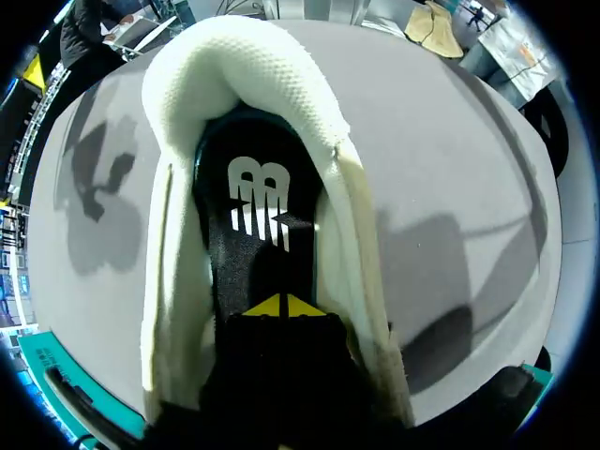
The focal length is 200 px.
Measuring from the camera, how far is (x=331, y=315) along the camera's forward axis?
0.251 feet

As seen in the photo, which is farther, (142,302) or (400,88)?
(400,88)

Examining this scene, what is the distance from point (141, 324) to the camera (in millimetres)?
132

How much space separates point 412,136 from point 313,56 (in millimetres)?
140

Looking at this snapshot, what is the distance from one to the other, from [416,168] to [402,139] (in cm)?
3.0

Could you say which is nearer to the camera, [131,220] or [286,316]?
[286,316]

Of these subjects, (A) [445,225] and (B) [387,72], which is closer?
(A) [445,225]

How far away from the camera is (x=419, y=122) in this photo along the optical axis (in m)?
0.152

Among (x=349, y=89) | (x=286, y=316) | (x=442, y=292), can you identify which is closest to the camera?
(x=286, y=316)

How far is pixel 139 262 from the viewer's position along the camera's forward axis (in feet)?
0.457

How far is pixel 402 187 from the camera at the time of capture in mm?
144

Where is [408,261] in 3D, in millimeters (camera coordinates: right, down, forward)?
(91, 29, 137)

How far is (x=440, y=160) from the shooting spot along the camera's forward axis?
0.147m

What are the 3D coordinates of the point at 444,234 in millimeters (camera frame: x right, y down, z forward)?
(134, 9, 139)

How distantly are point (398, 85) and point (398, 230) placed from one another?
6.47 inches

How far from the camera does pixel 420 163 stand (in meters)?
0.147

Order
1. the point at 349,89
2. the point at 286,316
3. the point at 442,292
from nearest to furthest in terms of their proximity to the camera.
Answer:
the point at 286,316, the point at 442,292, the point at 349,89

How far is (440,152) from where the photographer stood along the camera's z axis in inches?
5.83

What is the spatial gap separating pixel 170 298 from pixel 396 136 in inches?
7.79

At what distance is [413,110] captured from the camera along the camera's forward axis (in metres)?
0.154

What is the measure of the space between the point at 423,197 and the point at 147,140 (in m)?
0.275

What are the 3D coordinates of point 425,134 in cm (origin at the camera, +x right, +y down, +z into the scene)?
(13.0, -8.9, 15.0)

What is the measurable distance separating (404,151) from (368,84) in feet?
0.273
